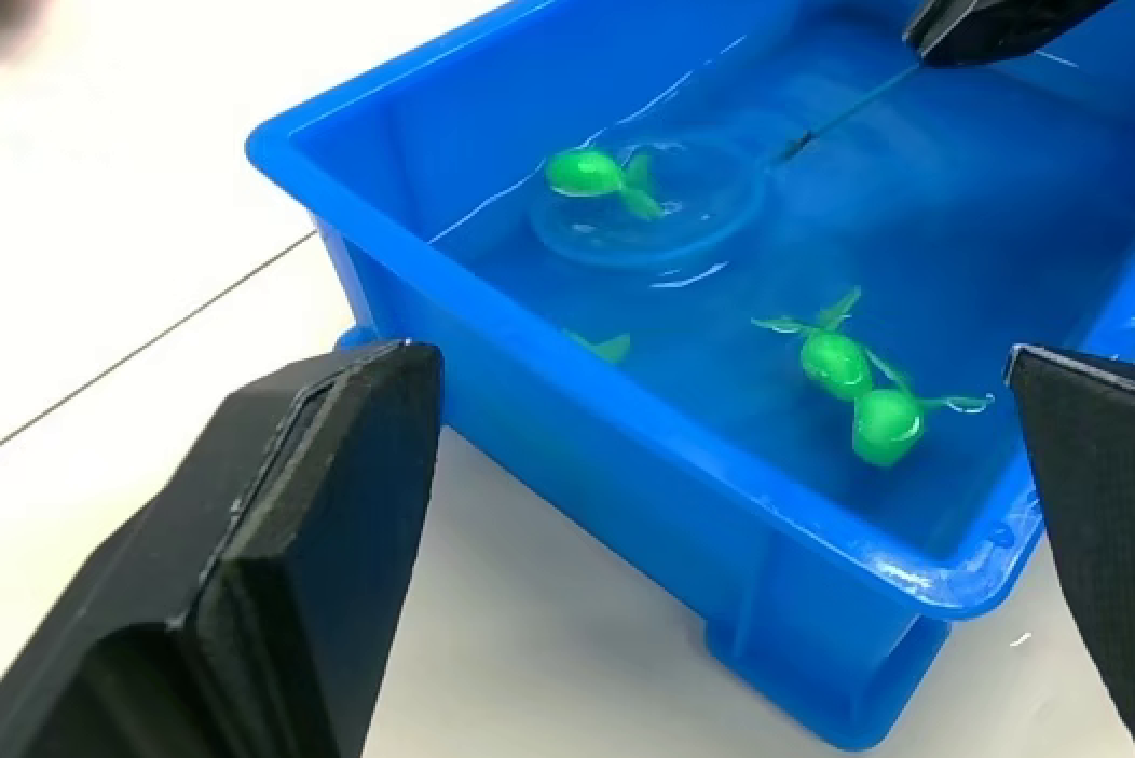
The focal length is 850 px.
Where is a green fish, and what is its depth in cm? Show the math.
Location: (583, 171)
Edge pixels: (548, 180), (649, 186)
Size in the image = sqrt((649 - 548)^2 + (186 - 180)^2) = 101 px
Actual size: about 3.4 cm
Distance = focal length * actual size / size in the image = 850 * 3.4 / 101 = 28.6 cm
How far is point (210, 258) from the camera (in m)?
0.287
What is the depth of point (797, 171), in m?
0.298
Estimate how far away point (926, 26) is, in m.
0.238
